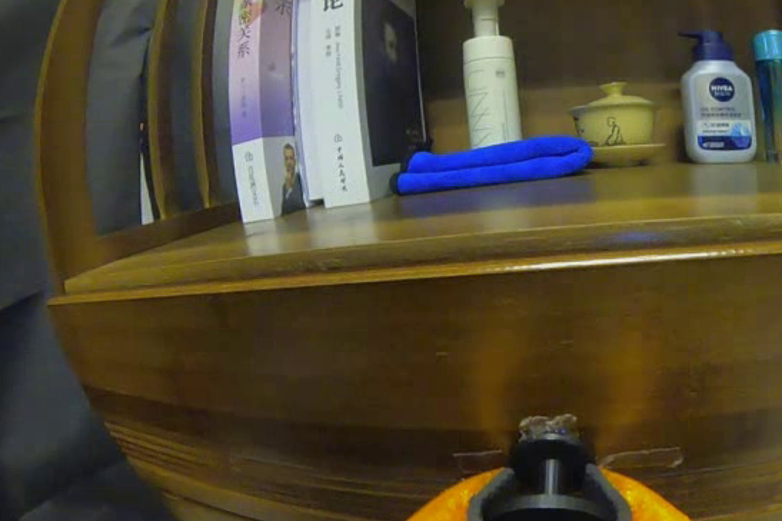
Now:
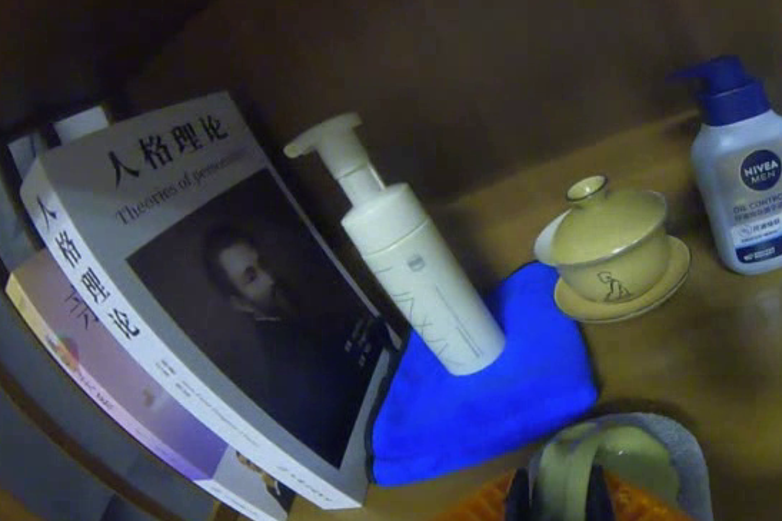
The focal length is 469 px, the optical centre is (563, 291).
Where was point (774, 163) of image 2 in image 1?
[730, 88]
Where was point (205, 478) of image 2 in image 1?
[255, 142]
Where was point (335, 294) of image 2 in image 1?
[413, 106]
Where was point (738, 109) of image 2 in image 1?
[714, 54]
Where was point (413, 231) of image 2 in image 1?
[507, 58]
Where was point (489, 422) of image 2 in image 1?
[510, 161]
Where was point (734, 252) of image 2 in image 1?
[696, 139]
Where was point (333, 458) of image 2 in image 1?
[374, 157]
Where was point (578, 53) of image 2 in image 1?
[632, 30]
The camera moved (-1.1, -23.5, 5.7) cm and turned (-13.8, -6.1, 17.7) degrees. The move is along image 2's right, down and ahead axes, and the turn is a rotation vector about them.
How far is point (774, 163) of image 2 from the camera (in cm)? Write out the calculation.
Match in image 1: (730, 88)
Lens distortion: too large to triangulate
Depth by eye ≈ 21.1 cm
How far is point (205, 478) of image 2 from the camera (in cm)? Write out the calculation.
Match in image 1: (255, 142)
Lens distortion: too large to triangulate
Depth by eye ≈ 18.8 cm
